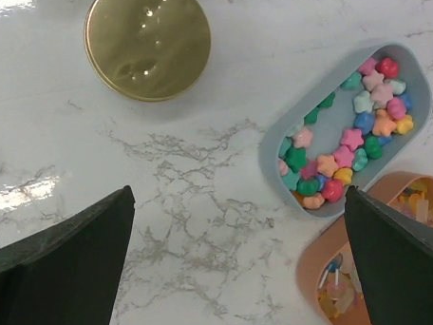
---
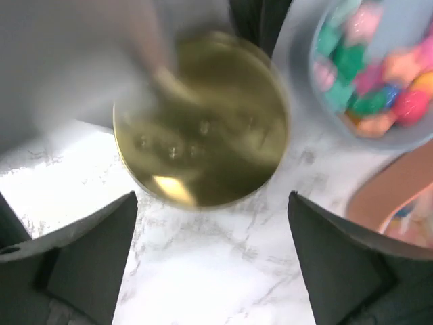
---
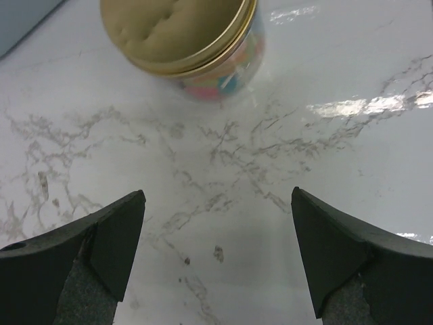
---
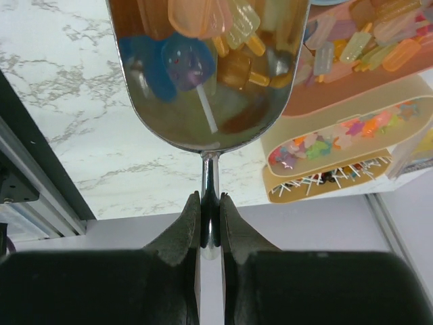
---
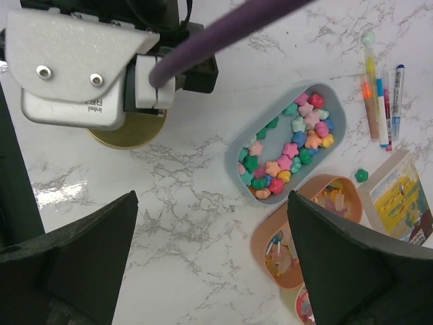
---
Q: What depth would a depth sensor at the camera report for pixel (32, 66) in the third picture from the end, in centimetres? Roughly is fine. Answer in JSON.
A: {"answer_cm": 25}
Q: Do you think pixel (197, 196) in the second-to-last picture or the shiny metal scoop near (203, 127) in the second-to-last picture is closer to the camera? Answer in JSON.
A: {"answer": "shiny metal scoop near (203, 127) in the second-to-last picture"}
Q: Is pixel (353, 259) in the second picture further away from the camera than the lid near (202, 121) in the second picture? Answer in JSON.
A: {"answer": false}
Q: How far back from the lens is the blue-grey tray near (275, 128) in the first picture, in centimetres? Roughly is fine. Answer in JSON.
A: {"answer_cm": 34}
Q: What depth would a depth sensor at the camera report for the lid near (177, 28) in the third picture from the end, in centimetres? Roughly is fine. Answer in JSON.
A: {"answer_cm": 13}
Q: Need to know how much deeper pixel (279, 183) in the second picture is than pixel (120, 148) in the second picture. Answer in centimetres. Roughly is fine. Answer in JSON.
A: {"answer_cm": 9}
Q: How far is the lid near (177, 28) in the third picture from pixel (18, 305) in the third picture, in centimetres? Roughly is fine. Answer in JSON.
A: {"answer_cm": 12}
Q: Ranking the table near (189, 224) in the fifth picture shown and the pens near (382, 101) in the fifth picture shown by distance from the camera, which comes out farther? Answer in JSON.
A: {"answer": "pens"}
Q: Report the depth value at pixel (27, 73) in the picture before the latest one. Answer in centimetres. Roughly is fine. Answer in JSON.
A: {"answer_cm": 21}
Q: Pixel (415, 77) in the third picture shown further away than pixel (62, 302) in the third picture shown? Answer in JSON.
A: {"answer": true}
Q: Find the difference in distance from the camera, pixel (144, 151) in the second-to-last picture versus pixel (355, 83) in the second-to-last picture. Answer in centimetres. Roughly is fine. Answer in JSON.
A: {"answer_cm": 9}
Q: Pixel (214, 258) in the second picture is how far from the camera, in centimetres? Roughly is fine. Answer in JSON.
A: {"answer_cm": 23}
